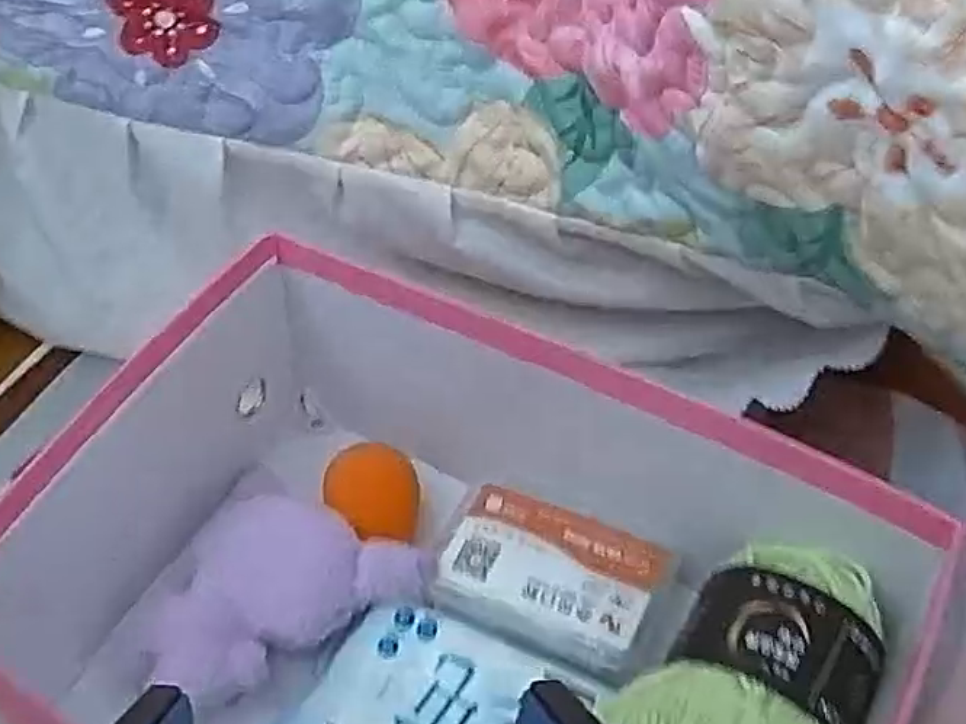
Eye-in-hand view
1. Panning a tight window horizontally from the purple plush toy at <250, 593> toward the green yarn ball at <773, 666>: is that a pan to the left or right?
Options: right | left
right
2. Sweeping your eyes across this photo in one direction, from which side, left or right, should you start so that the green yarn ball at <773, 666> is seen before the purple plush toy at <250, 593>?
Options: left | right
right
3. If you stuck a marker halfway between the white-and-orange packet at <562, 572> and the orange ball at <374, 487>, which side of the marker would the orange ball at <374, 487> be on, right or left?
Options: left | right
left
